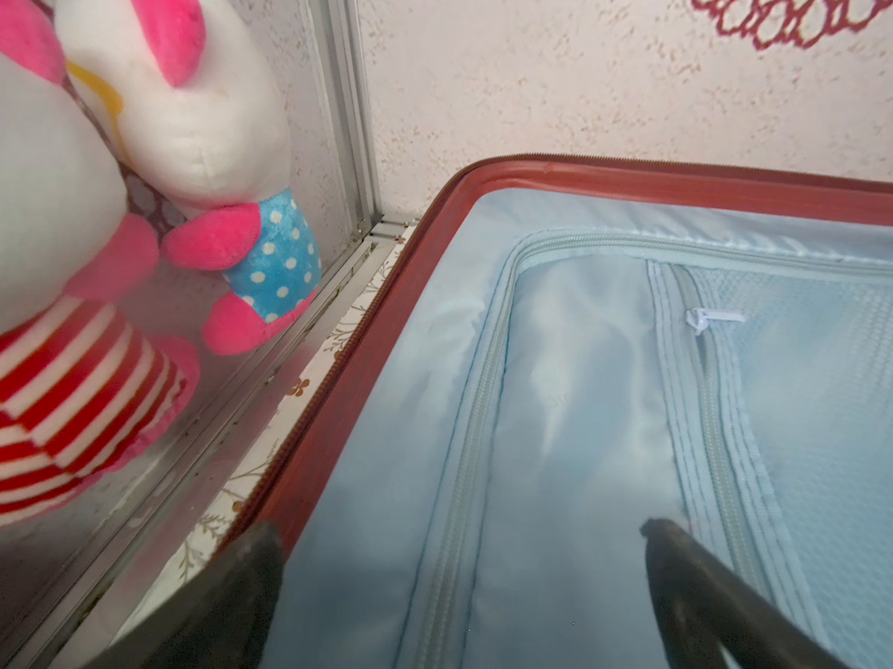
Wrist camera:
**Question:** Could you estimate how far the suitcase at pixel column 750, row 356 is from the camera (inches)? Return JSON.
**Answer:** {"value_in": 5.9}

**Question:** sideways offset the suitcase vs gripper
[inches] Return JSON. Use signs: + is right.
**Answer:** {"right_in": 4.3}

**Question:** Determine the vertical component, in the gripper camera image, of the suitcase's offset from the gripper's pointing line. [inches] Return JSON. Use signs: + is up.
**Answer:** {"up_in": 0.4}

